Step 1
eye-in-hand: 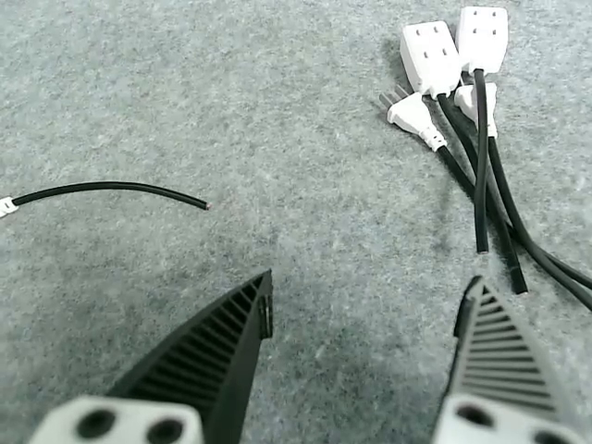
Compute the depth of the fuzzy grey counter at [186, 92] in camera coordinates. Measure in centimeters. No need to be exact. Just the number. 30
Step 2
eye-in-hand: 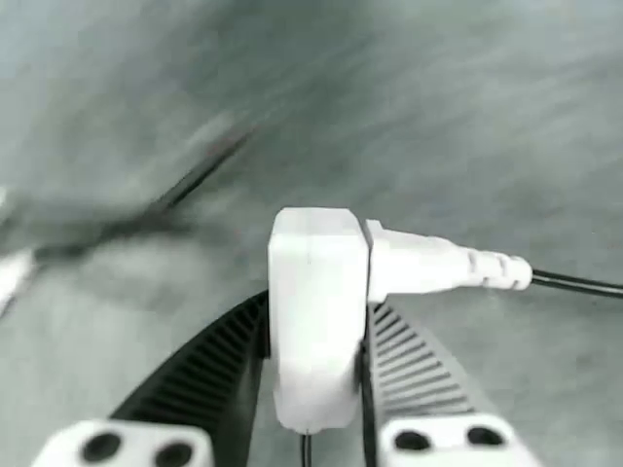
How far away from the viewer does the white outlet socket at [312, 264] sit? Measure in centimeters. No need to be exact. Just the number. 10
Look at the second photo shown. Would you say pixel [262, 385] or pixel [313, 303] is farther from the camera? pixel [262, 385]
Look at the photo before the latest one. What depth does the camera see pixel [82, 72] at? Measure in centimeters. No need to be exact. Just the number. 33
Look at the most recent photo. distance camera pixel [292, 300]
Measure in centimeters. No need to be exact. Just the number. 10
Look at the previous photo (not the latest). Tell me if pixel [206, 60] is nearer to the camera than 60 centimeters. yes
